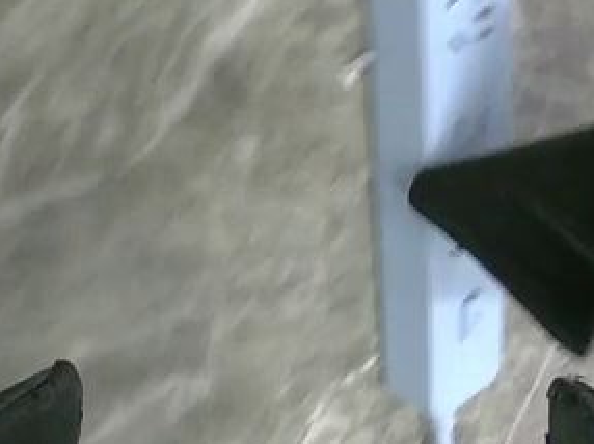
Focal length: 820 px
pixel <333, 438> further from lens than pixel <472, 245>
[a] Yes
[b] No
a
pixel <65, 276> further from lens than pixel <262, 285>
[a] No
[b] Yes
a
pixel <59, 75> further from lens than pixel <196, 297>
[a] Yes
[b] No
b
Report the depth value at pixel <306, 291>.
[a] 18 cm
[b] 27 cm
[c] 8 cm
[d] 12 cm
b
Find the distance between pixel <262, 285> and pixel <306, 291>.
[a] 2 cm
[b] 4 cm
a
